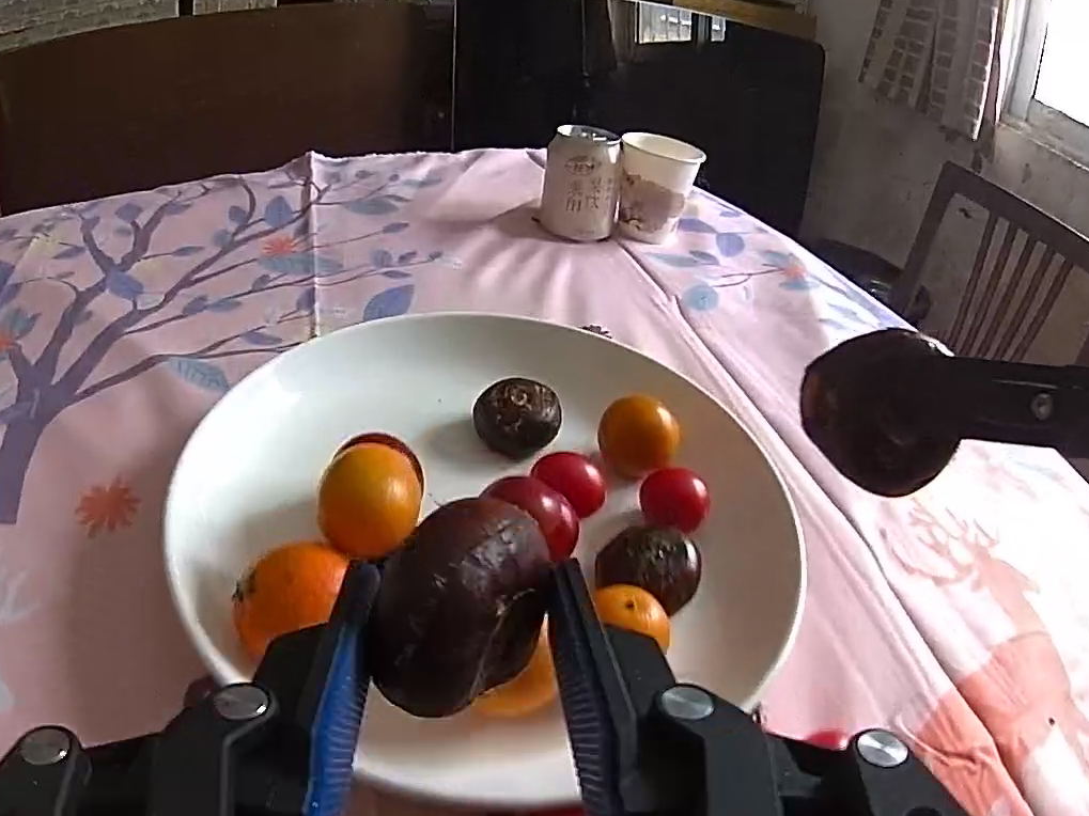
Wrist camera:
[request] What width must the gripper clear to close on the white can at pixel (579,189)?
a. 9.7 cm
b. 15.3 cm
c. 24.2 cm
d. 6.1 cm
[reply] d.
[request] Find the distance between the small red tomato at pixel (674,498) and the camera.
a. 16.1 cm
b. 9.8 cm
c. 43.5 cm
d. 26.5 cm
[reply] d.
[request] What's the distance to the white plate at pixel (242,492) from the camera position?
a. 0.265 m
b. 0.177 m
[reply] a.
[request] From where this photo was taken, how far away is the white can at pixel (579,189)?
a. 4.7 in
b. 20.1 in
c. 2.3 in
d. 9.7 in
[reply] b.
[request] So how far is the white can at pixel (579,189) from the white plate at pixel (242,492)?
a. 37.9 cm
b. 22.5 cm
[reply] a.
